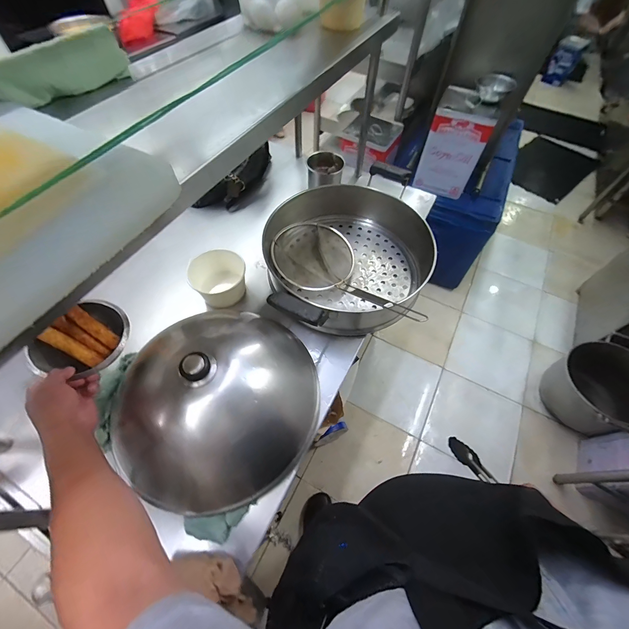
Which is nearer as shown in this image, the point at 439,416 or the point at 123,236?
the point at 123,236

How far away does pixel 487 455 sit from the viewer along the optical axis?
4.603 ft

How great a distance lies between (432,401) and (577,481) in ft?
2.024

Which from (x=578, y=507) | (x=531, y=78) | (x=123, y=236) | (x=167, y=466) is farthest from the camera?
(x=578, y=507)

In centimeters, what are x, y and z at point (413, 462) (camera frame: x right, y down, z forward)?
(47.1, 70.8, 141.2)

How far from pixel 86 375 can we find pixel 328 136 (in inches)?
75.13

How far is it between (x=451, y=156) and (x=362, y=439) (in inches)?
54.10

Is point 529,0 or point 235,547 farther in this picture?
point 529,0

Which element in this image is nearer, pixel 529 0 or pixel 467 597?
pixel 467 597

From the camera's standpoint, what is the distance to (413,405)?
61.12 inches

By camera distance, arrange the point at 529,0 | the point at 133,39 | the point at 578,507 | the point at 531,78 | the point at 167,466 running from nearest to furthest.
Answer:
1. the point at 167,466
2. the point at 529,0
3. the point at 531,78
4. the point at 578,507
5. the point at 133,39

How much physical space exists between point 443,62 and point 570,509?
6.857ft

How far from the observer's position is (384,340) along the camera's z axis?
5.643ft

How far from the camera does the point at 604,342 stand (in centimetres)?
144.4

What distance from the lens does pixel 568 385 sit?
1.373m

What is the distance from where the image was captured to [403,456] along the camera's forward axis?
1.412 meters

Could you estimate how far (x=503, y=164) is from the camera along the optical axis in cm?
153.4

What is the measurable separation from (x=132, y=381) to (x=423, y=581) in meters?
0.520

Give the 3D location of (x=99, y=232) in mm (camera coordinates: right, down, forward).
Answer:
(-212, -81, 291)

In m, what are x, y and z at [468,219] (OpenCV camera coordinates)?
(0.791, -0.487, 1.521)

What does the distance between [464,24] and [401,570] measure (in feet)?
5.664

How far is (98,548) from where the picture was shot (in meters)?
0.301

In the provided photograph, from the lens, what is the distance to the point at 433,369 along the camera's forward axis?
1.617 meters
